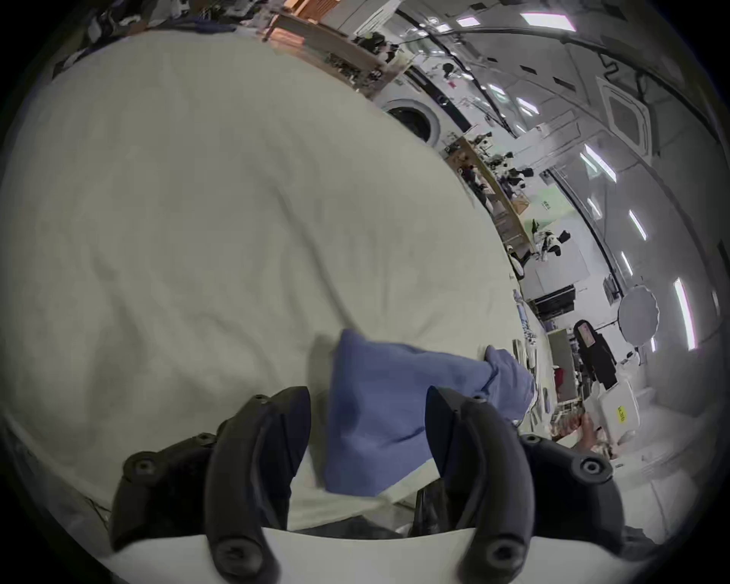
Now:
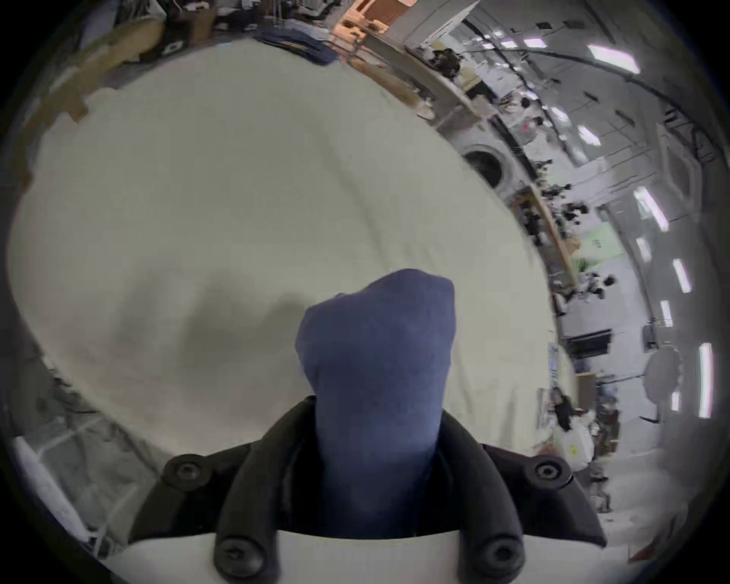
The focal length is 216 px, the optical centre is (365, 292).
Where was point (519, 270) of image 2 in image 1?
[458, 202]
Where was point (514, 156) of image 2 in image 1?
[439, 106]
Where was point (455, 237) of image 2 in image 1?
[336, 132]
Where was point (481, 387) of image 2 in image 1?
[411, 328]
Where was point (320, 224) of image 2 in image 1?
[120, 113]
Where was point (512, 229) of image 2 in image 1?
[444, 168]
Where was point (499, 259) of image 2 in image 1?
[422, 178]
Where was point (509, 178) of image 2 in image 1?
[438, 132]
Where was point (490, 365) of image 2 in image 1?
[426, 294]
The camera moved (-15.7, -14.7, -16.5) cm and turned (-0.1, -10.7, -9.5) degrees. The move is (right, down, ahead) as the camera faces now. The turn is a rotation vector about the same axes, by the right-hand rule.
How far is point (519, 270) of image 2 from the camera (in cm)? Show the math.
Match in image 1: (458, 202)
Lens distortion: too large to triangulate
Estimated depth ≈ 73.5 cm
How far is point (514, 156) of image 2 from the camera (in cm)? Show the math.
Match in image 1: (439, 106)
Lens distortion: too large to triangulate
Estimated depth ≈ 97.5 cm
